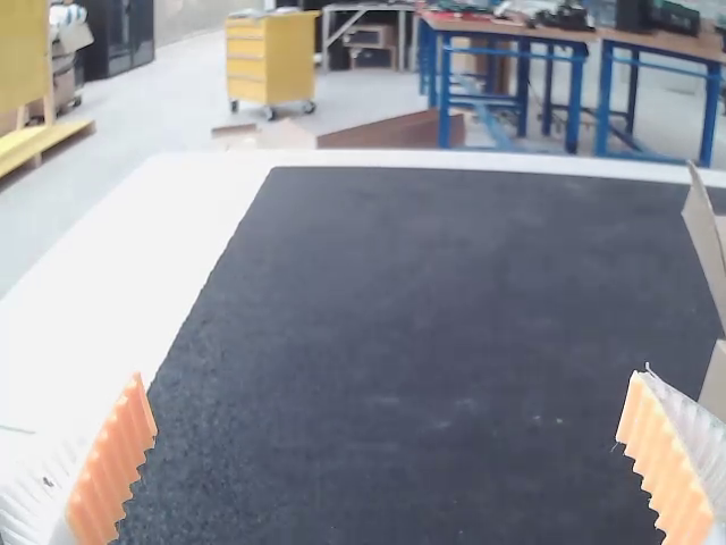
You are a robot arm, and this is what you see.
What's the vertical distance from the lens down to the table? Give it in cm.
27.3 cm.
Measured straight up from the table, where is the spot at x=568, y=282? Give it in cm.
0.0 cm.
